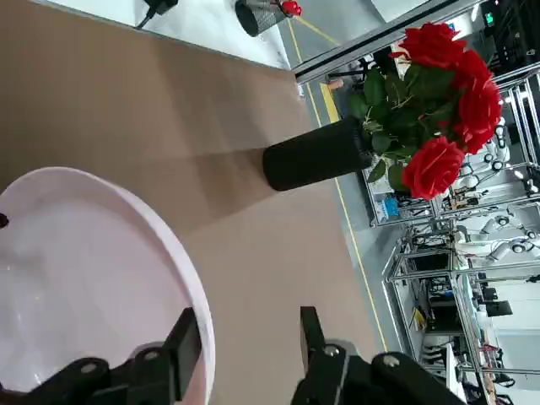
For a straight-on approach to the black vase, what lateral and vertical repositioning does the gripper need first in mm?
That's 112 mm right and 97 mm up.
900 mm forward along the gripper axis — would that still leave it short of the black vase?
no
